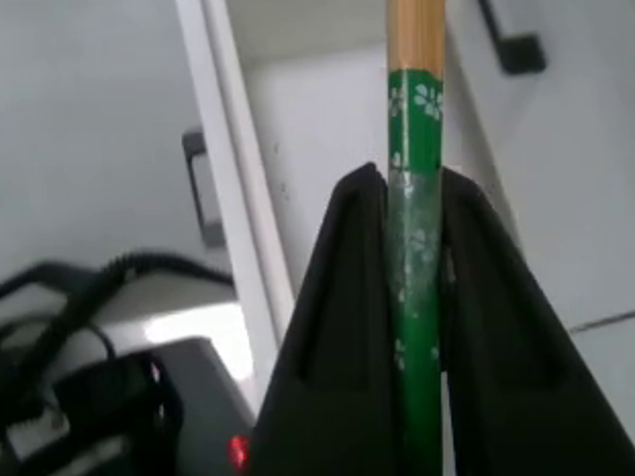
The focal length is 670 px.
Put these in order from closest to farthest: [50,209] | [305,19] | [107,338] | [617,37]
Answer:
[617,37]
[305,19]
[107,338]
[50,209]

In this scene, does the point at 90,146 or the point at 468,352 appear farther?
the point at 90,146

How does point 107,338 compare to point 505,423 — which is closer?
point 505,423

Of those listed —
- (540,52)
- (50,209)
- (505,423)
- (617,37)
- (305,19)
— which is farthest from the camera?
(50,209)

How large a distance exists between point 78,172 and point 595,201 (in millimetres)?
849

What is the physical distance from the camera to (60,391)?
729 millimetres

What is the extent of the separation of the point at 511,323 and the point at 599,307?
0.28 meters

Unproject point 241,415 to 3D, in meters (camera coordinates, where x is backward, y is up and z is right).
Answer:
(-0.704, -0.187, -0.080)

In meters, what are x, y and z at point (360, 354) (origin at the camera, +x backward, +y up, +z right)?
(-0.087, -0.015, 0.005)

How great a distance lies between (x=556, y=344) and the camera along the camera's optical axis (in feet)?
0.28

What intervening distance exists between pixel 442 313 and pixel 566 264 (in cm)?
30.0

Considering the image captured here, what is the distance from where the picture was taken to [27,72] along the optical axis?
1.04 m

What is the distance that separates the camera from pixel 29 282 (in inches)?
30.20

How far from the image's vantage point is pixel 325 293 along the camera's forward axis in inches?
3.75

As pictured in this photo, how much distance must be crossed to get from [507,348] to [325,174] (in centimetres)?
53.7

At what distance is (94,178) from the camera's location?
1003mm

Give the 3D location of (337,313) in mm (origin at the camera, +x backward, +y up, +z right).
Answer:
(-92, -10, 3)

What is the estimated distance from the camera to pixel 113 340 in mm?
716

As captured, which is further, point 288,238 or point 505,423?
point 288,238

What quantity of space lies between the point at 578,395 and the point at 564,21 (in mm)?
281

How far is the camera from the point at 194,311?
728 millimetres

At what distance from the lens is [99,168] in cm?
100.6

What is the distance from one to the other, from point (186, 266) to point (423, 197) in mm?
689
